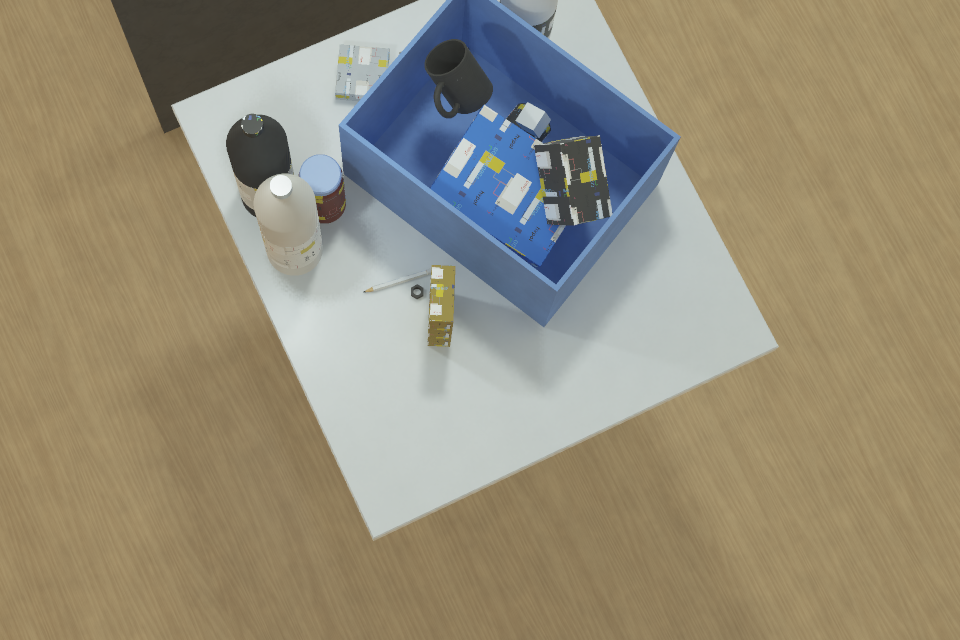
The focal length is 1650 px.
The box at (441, 305) is how far from the camera?
2.39 metres.
The pencil at (399, 280) is how far from the camera?
2.56 metres.
The bottle at (257, 154) is how far from the camera?
2.33 metres.
The spot at pixel (223, 497) is how far from the camera?
3.39 metres.
